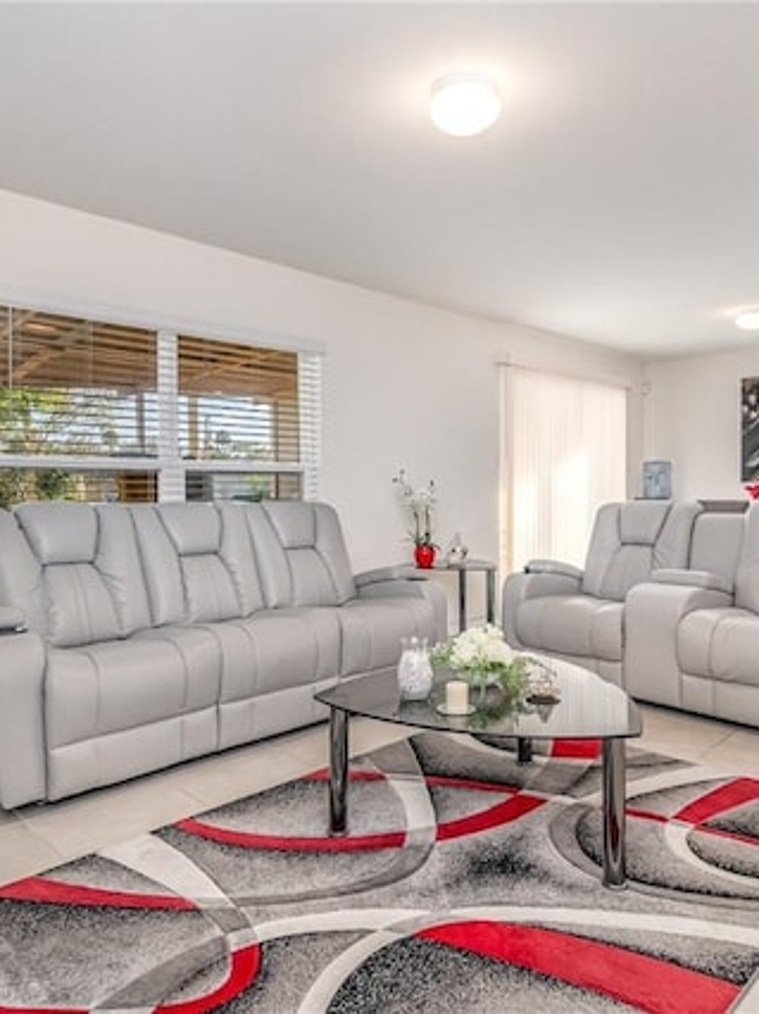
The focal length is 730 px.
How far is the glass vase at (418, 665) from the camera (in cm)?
246.3
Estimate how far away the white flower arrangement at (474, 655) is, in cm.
241.6
